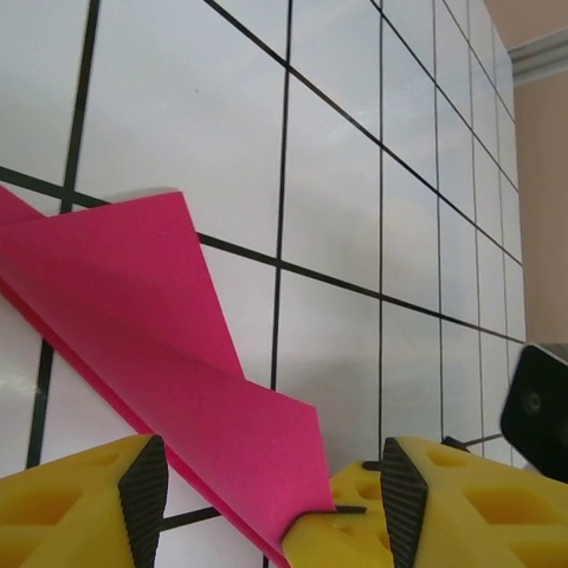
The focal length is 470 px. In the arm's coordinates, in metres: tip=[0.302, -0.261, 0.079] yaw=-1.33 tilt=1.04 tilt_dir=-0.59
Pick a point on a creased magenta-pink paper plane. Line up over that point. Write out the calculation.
Creased magenta-pink paper plane: pixel (110, 281)
Where the gripper would land: (86, 427)
Offset right in the image ≈ 0.003 m
Offset up in the image ≈ 0.043 m
Image right, in the arm's axes = (cos(yaw), sin(yaw)) = (cos(-1.33), sin(-1.33)) = (0.238, -0.971)
Image up, in the arm's axes = (-sin(yaw), cos(yaw)) = (0.971, 0.238)
Move = offset right · image right + offset up · image up = 0.003 · (0.238, -0.971) + 0.043 · (0.971, 0.238) = (0.042, 0.007) m
New position = tip + move = (0.302, -0.261) + (0.042, 0.007) = (0.344, -0.254) m
Length of the move = √(0.042² + 0.007²) = 0.043 m
Lined up before moving (within 0.02 m)? 0.043 ≥ 0.02, so no
